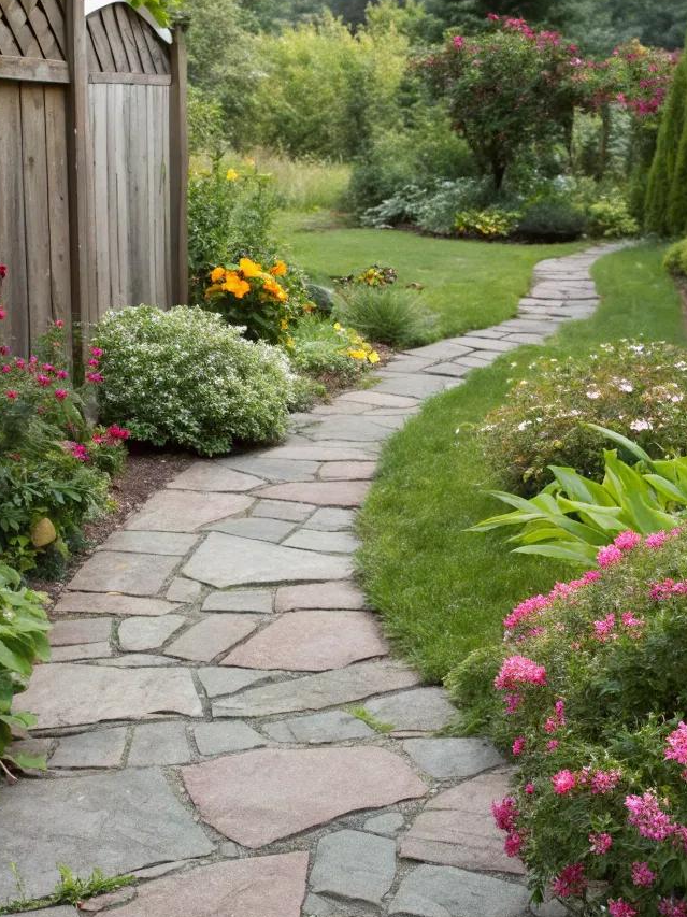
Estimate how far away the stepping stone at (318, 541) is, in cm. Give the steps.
Endpoints: (282, 541), (355, 549)
Physical size ~ 28.1 cm
Size in the image = sqrt((355 - 282)**2 + (549 - 541)**2) = 73 px
Focal length ~ 1190 px
Distance from the camera = focal length * physical size / size in the image = 1190 * 28.1 / 73 = 458.1 cm
